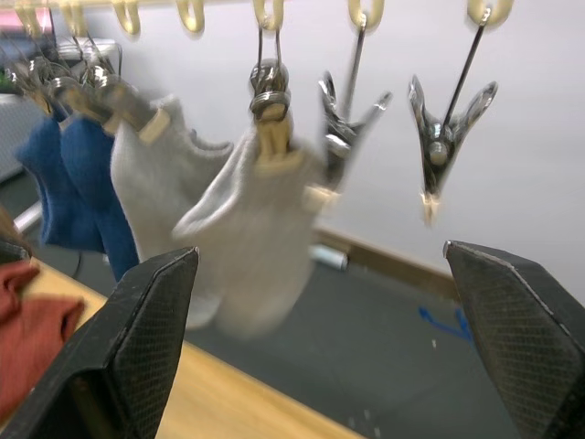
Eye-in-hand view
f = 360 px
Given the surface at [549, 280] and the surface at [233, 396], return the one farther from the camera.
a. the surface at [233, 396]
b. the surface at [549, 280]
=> a.
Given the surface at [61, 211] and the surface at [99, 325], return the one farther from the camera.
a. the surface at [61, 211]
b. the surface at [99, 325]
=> a.
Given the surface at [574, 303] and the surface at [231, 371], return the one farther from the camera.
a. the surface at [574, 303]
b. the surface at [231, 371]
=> b.
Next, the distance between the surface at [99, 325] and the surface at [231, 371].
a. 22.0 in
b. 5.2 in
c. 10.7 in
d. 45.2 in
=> c.
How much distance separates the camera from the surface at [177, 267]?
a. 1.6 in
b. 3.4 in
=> b.
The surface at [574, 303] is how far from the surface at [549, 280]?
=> 0.3 in
